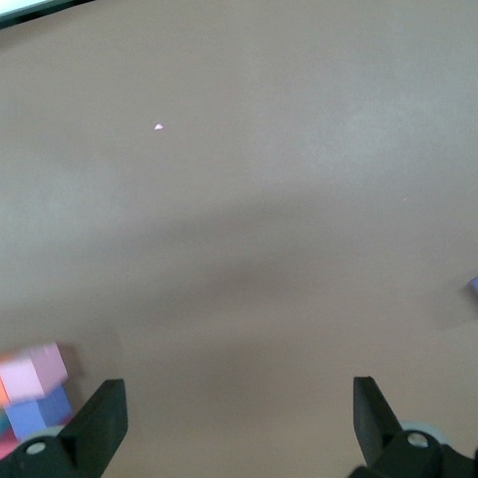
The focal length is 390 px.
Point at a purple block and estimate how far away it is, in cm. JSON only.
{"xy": [30, 417], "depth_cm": 58.9}
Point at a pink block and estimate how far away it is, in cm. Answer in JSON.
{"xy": [3, 445], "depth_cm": 61.8}
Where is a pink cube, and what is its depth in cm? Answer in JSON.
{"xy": [32, 372], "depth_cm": 57.3}
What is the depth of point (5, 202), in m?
0.590
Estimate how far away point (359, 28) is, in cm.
48.7
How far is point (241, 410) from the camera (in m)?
0.610
